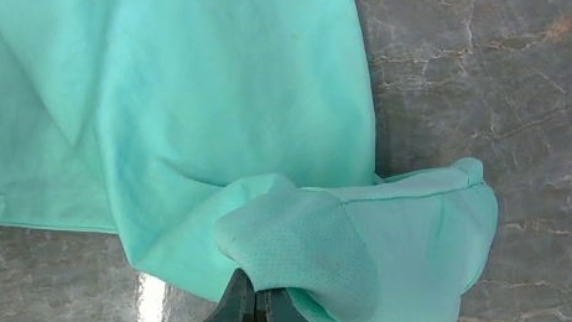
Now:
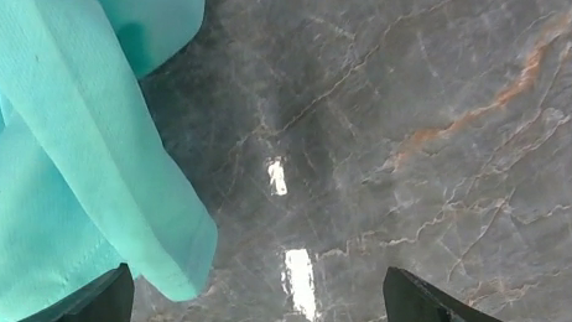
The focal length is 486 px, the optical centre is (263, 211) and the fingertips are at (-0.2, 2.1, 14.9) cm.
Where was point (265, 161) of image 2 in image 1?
[486, 152]
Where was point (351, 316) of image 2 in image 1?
[514, 275]
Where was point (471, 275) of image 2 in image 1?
out of view
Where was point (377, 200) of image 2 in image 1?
[554, 199]
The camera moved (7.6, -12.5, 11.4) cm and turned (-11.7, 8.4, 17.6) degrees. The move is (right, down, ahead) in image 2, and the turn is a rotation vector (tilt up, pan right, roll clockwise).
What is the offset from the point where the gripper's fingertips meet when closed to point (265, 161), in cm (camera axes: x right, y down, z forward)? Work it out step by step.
Same point in image 1: (486, 152)
Lens distortion: small
Corrected for the turn = (486, 152) rotated by (11.7, -8.4, -17.6) degrees = (373, -1)
Parallax in y = -1 − 161 = -162 px
Pixels from centre = -1 − 211 = -212 px
Depth = (focal length × move down − pixels from centre × move ahead) / parallax = (486 × (-12.5) − (-212) × 11.4) / (-162) = (-6075 − (-2416.8)) / (-162) = -3658.2 / (-162) = 22.6 cm
Right of the camera = (x − centre x) × depth / focal length = (265 − 263) × 22.6 / 486 = 0.1 cm
Down from the camera = (y − centre y) × depth / focal length = (161 − 211) × 22.6 / 486 = -2.3 cm
Offset = (right, down, depth) − fingertips = (0.1, -2.3, 22.6) − (-0.2, 2.1, 14.9) = (0.3, -4.4, 7.7) cm
Would the fingertips close on that exact spot? no
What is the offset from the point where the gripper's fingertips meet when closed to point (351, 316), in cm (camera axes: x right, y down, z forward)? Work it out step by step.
Same point in image 1: (514, 275)
Lens distortion: small
Corrected for the turn = (514, 275) rotated by (11.7, -8.4, -17.6) degrees = (424, 112)
Parallax in y = 112 − 316 = -204 px
Pixels from centre = 112 − 211 = -99 px
Depth = (focal length × move down − pixels from centre × move ahead) / parallax = (486 × (-12.5) − (-99) × 11.4) / (-204) = (-6075 − (-1128.6)) / (-204) = -4946.4 / (-204) = 24.2 cm
Right of the camera = (x − centre x) × depth / focal length = (351 − 263) × 24.2 / 486 = 4.4 cm
Down from the camera = (y − centre y) × depth / focal length = (316 − 211) × 24.2 / 486 = 5.2 cm
Offset = (right, down, depth) − fingertips = (4.4, 5.2, 24.2) − (-0.2, 2.1, 14.9) = (4.6, 3.1, 9.3) cm
Would the fingertips close on that exact spot? no
